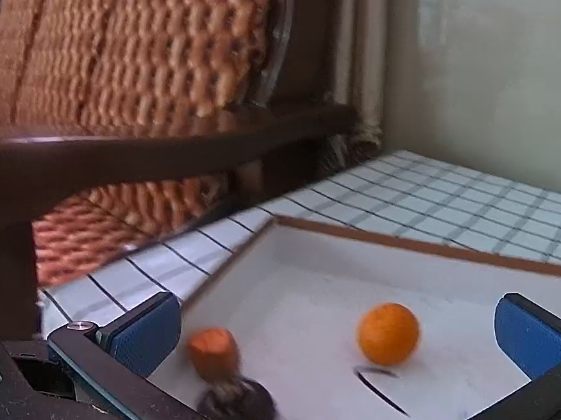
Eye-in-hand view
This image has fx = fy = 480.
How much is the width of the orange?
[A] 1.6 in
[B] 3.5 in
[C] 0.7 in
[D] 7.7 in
A
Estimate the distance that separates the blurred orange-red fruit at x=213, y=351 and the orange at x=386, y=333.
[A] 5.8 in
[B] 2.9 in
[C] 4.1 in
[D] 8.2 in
C
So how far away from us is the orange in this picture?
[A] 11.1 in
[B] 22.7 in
A
